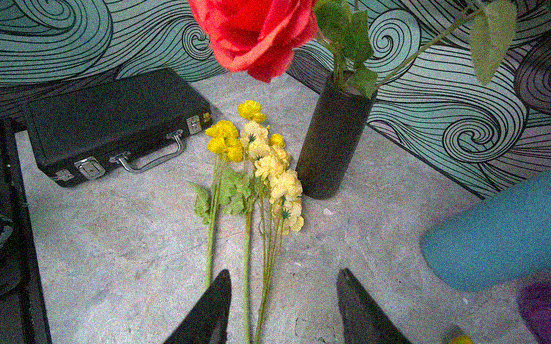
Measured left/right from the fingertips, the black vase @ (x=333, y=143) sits 3 inches right.
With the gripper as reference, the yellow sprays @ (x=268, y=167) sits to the left.
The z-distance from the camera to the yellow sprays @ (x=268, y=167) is 15 inches.
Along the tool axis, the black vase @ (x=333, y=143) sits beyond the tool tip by 9 inches.
